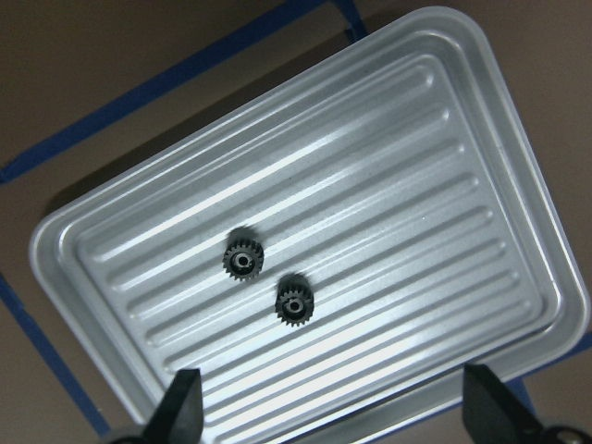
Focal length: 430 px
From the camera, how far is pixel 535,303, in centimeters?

24.2 cm

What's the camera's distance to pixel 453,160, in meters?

0.225 m

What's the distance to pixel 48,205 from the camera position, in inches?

9.3 in

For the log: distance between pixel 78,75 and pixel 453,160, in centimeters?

19.9 cm

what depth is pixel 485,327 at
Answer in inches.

9.7 in

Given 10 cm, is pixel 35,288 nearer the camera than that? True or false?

False

